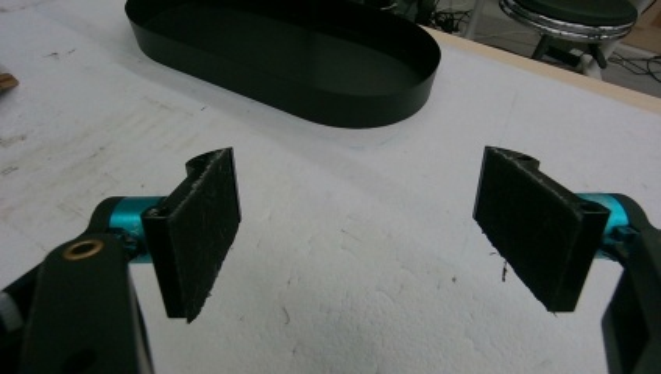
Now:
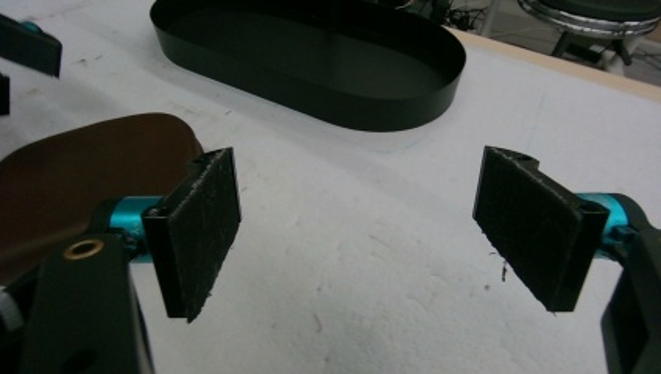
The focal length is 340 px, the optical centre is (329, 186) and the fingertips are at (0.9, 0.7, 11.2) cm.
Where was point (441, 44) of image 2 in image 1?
[418, 43]
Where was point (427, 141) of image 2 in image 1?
[401, 137]
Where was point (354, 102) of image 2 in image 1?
[329, 98]
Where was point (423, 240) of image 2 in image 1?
[393, 234]
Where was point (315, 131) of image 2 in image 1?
[291, 127]
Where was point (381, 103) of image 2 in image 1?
[355, 100]
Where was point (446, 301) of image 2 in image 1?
[414, 293]
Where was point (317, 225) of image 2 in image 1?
[289, 219]
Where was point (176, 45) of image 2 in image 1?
[153, 41]
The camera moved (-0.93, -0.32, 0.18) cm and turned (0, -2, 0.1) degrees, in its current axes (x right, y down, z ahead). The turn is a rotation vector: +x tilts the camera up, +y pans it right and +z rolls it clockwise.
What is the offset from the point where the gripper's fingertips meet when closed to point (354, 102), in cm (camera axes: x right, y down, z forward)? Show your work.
Same point in image 1: (329, 98)
Lens distortion: small
Without the rotation = (329, 98) rotated by (0, 2, -0.1) degrees = (341, 98)
Shift in x = 341 - 354 = -13 px
Pixels from centre = 341 - 329 = 12 px
Depth = (focal length * move right - pixels from centre * move ahead) / shift = (340 * (-0.93) - 12 * 0.18) / (-13) = (-316.2 - 2.16) / (-13) = -318.36 / (-13) = 24.5 cm
Right of the camera = (x - centre x) * depth / focal length = (354 - 329) * 24.5 / 340 = 1.8 cm
Down from the camera = (y - centre y) * depth / focal length = (102 - 186) * 24.5 / 340 = -6.1 cm
Offset = (right, down, depth) - fingertips = (1.8, -6.1, 24.5) - (0.9, 0.7, 11.2) = (0.9, -6.8, 13.3) cm
Is that point where the fingertips would close? no
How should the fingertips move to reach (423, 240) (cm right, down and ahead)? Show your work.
Same point in image 1: (393, 234)
Lens distortion: small
Without the rotation = (393, 234) rotated by (0, 2, -0.1) degrees = (405, 234)
Shift in x = 405 - 423 = -18 px
Pixels from centre = 405 - 329 = 76 px
Depth = (focal length * move right - pixels from centre * move ahead) / shift = (340 * (-0.93) - 76 * 0.18) / (-18) = (-316.2 - 13.68) / (-18) = -329.88 / (-18) = 18.3 cm
Right of the camera = (x - centre x) * depth / focal length = (423 - 329) * 18.3 / 340 = 5.1 cm
Down from the camera = (y - centre y) * depth / focal length = (240 - 186) * 18.3 / 340 = 2.9 cm
Offset = (right, down, depth) - fingertips = (5.1, 2.9, 18.3) - (0.9, 0.7, 11.2) = (4.2, 2.2, 7.1) cm
Is that point where the fingertips would close? no
